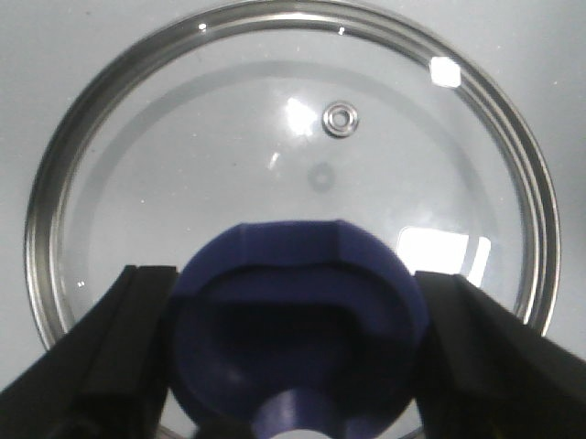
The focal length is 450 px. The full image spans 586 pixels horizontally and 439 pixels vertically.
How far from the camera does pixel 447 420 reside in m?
0.081

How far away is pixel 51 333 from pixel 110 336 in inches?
3.18

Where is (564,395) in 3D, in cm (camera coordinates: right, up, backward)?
(4.1, -3.0, -6.9)

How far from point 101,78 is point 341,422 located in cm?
12.7

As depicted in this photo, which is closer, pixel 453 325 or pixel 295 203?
pixel 453 325

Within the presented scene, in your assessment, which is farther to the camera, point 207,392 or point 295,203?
point 295,203

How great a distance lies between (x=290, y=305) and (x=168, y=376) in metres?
0.029

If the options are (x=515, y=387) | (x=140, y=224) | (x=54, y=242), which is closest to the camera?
(x=515, y=387)

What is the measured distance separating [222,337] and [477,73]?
0.424ft

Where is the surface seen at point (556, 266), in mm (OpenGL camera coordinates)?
(92, -24, -159)

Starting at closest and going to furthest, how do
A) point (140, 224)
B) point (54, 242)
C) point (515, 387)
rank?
point (515, 387)
point (54, 242)
point (140, 224)

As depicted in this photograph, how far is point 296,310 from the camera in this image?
0.086 meters

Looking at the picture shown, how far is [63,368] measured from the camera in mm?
76

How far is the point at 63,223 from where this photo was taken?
0.165m

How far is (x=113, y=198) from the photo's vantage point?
16.7 cm

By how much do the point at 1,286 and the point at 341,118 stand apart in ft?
0.467

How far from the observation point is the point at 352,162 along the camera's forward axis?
168mm

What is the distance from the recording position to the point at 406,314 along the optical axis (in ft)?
0.287

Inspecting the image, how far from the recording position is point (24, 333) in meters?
0.175

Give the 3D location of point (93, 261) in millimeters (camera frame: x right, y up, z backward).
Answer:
(-76, -23, -171)

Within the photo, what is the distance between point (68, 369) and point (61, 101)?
0.113 metres

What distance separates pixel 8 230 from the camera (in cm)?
16.7

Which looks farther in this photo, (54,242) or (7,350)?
(7,350)
